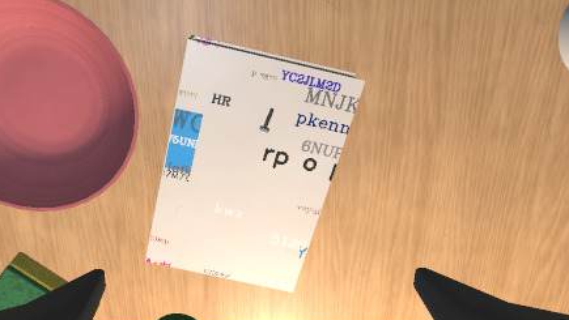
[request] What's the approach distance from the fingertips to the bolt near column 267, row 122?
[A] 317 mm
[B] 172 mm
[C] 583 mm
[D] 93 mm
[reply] [B] 172 mm
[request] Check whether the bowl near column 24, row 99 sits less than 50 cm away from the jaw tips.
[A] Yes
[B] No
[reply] [A] Yes
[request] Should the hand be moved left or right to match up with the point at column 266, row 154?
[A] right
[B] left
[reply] [A] right
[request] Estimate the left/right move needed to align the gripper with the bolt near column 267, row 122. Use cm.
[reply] 1.7 cm right
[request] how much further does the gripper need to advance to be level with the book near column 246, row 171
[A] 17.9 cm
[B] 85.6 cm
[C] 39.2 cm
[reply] [A] 17.9 cm
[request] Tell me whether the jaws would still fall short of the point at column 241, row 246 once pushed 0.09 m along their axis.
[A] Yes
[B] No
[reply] [A] Yes
